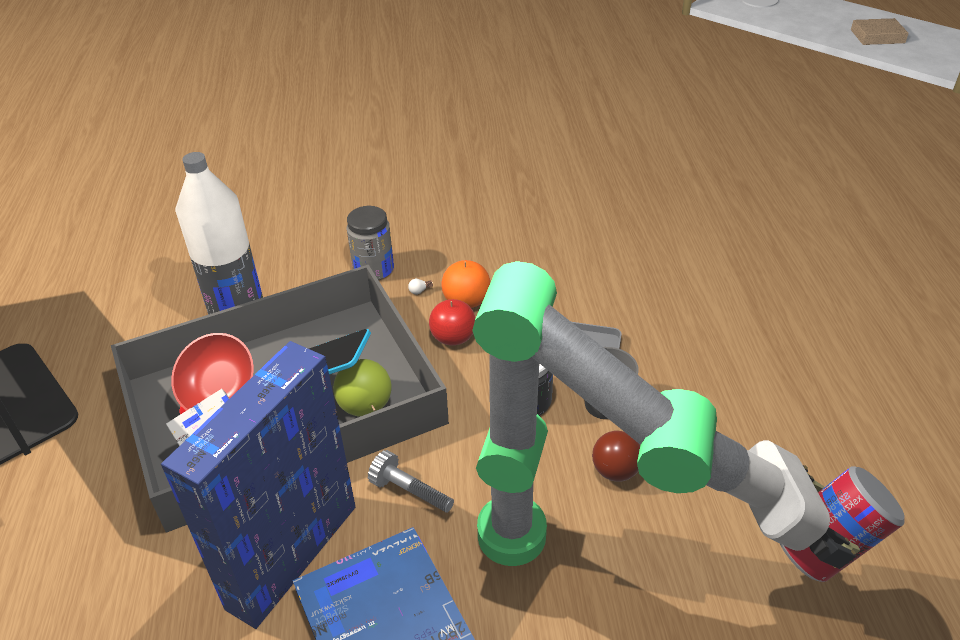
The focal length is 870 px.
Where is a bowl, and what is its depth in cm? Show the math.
Position in the image: (210, 368)
Opposite edges: (171, 380), (251, 356)
Size in pixels = sqrt((251 - 171)^2 + (380 - 356)^2) = 84 px
True size ≈ 11.6 cm
Distance = focal length * true size / size in pixels = 870 * 11.6 / 84 = 120.1 cm
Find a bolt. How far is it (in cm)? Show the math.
Position in the image: (405, 481)
Opposite edges: (372, 462), (451, 507)
Size in pixels = sqrt((451 - 372)^2 + (507 - 462)^2) = 91 px
True size ≈ 12.2 cm
Distance = focal length * true size / size in pixels = 870 * 12.2 / 91 = 116.6 cm
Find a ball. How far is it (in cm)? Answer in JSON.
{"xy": [616, 456], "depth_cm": 112.2}
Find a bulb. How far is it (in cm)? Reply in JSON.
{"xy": [419, 285], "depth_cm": 143.4}
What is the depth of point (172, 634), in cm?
101.9
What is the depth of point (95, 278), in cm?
149.8
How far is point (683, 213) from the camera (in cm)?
160.0
